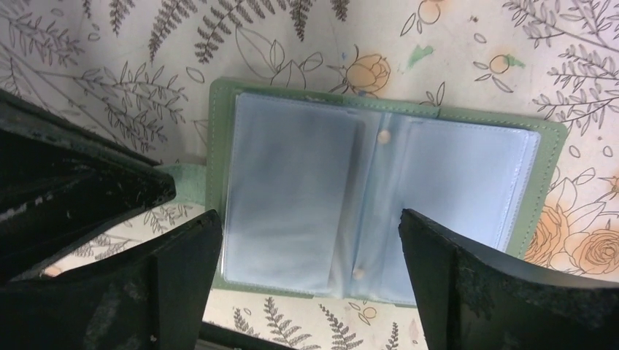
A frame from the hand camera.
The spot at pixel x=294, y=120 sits 0.138 m from the camera.
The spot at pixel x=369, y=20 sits 0.134 m from the camera.
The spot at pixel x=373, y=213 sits 0.149 m from the camera.
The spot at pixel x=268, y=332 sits 0.179 m from the camera.
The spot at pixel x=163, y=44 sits 0.137 m from the camera.
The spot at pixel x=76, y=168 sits 0.108 m from the camera.
